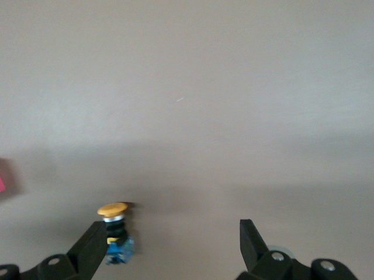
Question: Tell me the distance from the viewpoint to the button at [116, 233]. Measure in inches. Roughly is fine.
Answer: 13

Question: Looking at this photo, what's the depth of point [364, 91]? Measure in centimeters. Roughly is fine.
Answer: 29

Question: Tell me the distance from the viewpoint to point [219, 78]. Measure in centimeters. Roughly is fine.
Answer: 31

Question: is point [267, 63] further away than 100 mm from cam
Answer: Yes

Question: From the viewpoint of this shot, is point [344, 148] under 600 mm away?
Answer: Yes

